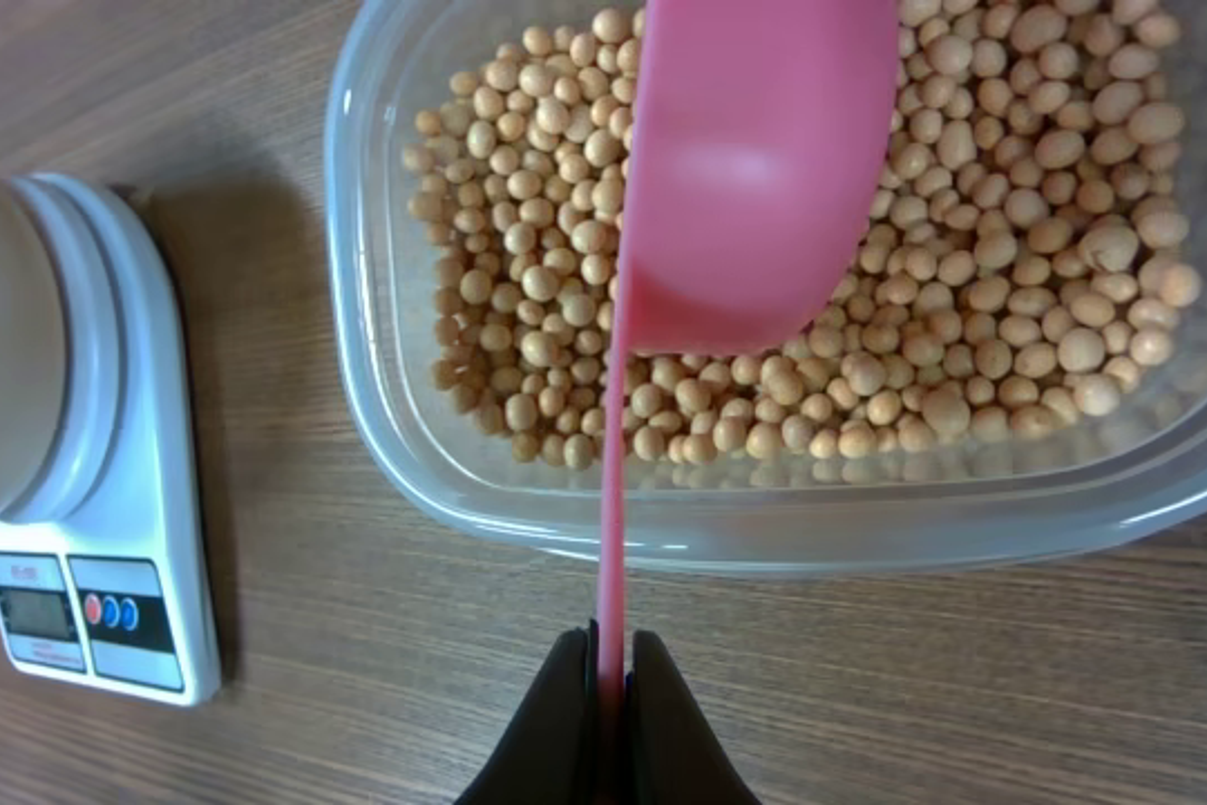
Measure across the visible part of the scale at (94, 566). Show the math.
Physical size ≈ 21.4 cm
Edge pixels: (50, 175), (108, 688)
Apparent size = sqrt((108 - 50)^2 + (688 - 175)^2) = 516 px
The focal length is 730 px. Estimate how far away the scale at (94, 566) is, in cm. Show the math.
Distance from the camera = focal length * physical size / apparent size = 730 * 21.4 / 516 = 30.3 cm
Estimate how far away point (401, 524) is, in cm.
24.3
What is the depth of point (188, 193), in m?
0.290
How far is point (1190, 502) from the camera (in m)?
0.084
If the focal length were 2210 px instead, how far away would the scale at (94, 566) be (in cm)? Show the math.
Distance from the camera = focal length * physical size / apparent size = 2210 * 21.4 / 516 = 91.7 cm
